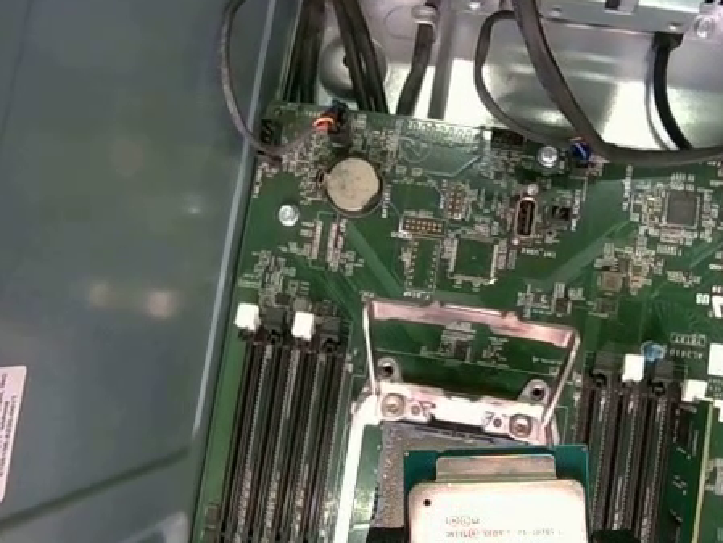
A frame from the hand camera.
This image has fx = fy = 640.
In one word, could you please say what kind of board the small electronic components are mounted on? Motherboard
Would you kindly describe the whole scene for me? The photo looks down on a green circuit board full of small components, with an open metal frame around a socket and a processor in front of it at the bottom. Long dark slots with white and blue latches stand on either side, and a round silver battery sits near the top left of the board. Black cables run along the top, and a smooth grey-green surface fills the left side.
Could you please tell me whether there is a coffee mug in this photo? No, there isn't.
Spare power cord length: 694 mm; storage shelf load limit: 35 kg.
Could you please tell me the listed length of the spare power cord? 694 mm
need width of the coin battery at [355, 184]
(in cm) Roughly 2.2cm.
